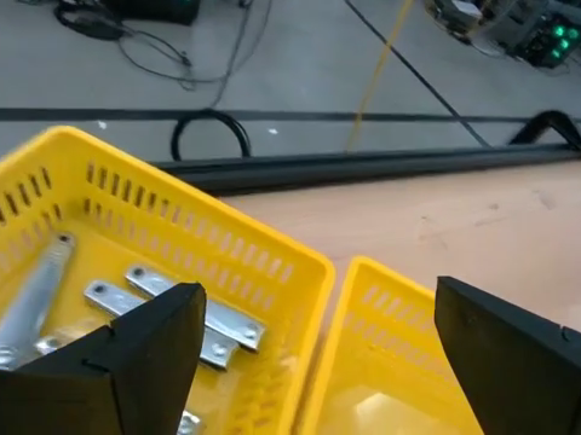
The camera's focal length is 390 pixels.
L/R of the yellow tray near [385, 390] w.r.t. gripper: right
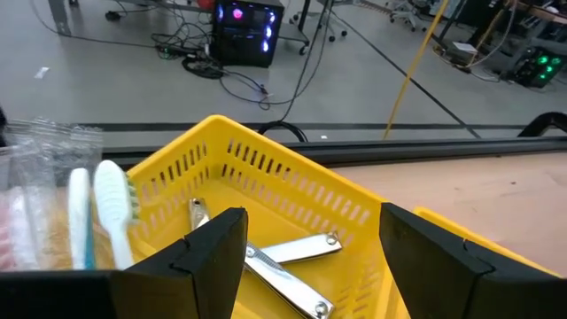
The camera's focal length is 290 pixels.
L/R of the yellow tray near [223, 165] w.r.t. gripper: left
